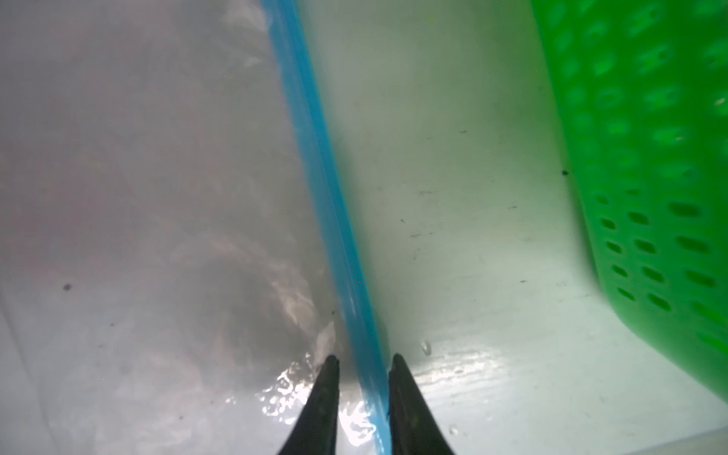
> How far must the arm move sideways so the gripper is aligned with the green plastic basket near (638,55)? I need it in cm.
6.0 cm to the right.
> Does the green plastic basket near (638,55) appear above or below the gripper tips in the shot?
Above.
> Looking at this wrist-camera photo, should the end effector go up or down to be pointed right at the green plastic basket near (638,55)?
Up.
